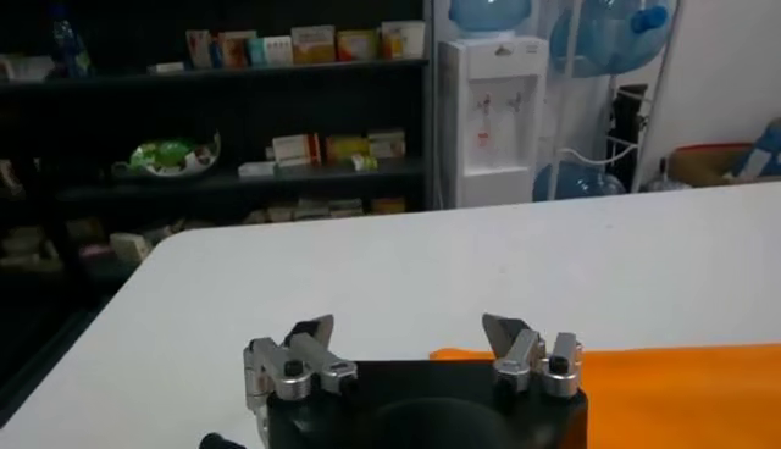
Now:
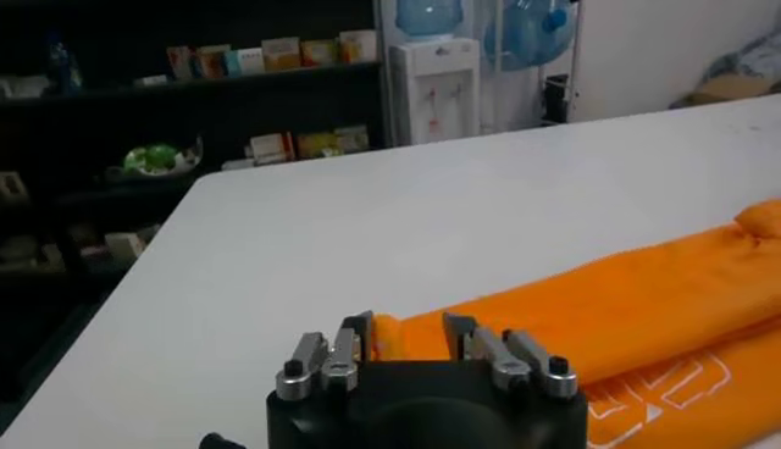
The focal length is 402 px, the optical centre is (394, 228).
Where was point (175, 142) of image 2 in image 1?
[189, 138]
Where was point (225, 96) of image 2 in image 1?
[247, 90]
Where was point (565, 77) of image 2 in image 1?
[644, 88]
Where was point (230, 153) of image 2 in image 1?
[249, 155]
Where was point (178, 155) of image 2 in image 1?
[190, 155]
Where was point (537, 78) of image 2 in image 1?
[608, 86]
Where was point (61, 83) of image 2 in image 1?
[67, 66]
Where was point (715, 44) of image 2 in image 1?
out of view
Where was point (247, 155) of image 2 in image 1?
[267, 157]
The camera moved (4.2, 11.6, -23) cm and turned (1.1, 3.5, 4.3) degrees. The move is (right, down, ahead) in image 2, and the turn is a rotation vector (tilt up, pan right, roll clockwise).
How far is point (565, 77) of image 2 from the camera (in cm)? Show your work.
Same point in image 1: (644, 88)
Lens distortion: small
Without the rotation = (644, 88) rotated by (-1.1, -3.5, -4.3) degrees = (599, 85)
Shift in x = 599 - 565 = 34 px
Pixels from centre = 599 - 394 = 205 px
Depth = (focal length * move right - pixels from centre * move ahead) / shift = (402 * 4.2 - 205 * (-23)) / 34 = (1688.4 - (-4715)) / 34 = 6403.4 / 34 = 188.3 cm
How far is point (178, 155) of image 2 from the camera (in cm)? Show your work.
Same point in image 1: (190, 155)
Lens distortion: small
Without the rotation = (190, 155) rotated by (-1.1, -3.5, -4.3) degrees = (154, 177)
Shift in x = 154 - 178 = -24 px
Pixels from centre = 154 - 394 = -240 px
Depth = (focal length * move right - pixels from centre * move ahead) / shift = (402 * 4.2 - (-240) * (-23)) / (-24) = (1688.4 - 5520) / (-24) = -3831.6 / (-24) = 159.7 cm
